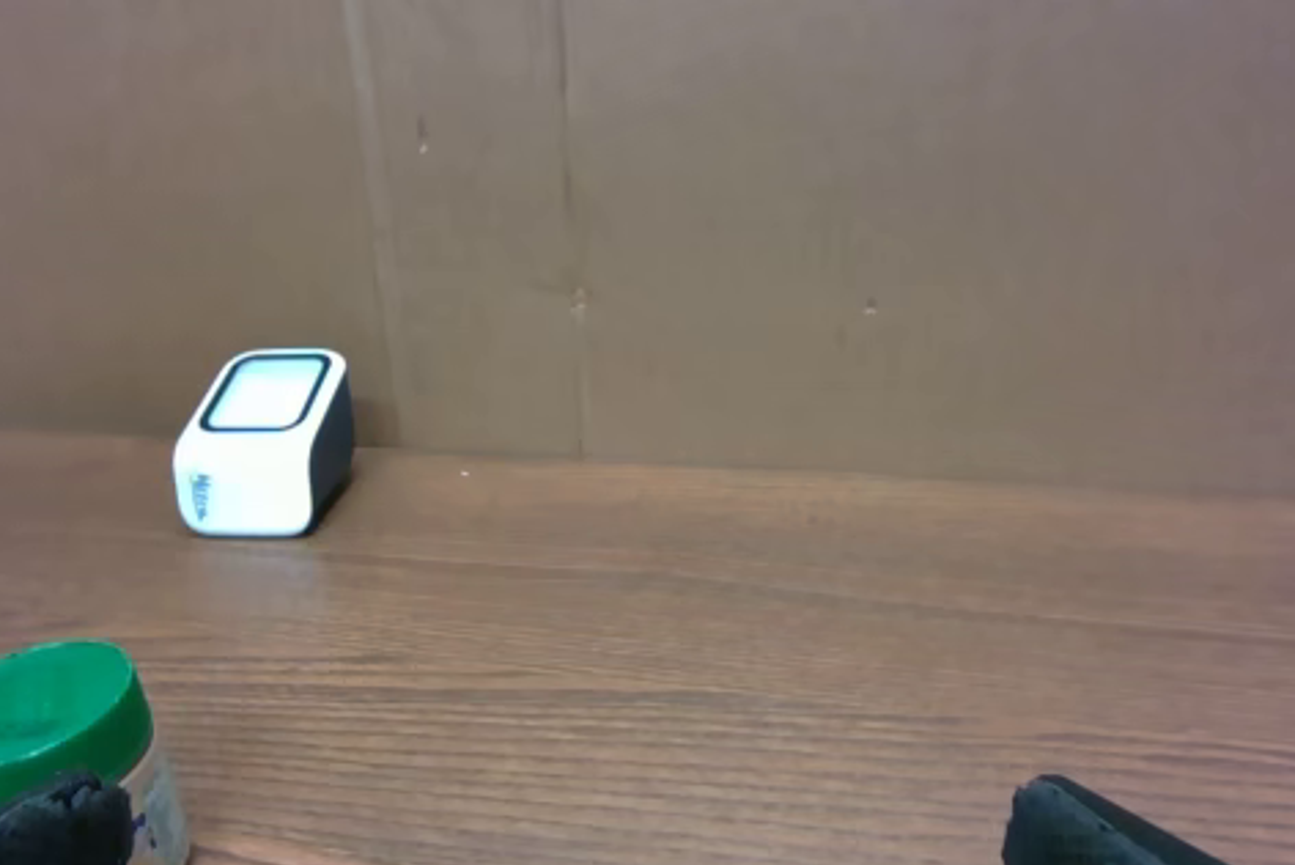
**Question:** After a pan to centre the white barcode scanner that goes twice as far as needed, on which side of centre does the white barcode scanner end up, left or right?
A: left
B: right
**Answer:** B: right

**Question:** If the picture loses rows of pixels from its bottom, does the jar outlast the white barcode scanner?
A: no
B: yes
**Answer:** A: no

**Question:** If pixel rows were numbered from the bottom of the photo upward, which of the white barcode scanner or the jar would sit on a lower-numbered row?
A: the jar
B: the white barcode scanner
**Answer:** A: the jar

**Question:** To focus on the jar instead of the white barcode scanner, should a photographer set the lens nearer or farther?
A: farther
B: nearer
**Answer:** B: nearer

